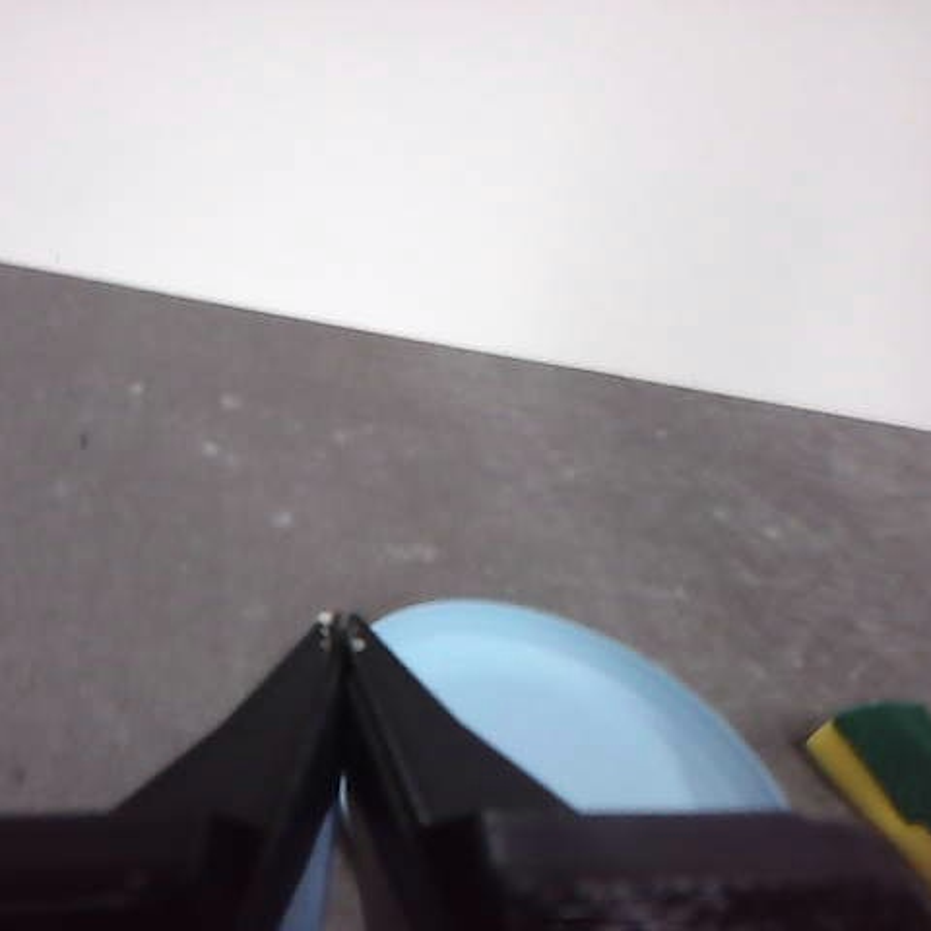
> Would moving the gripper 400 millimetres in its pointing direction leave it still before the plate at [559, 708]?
no
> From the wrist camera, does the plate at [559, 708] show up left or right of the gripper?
right
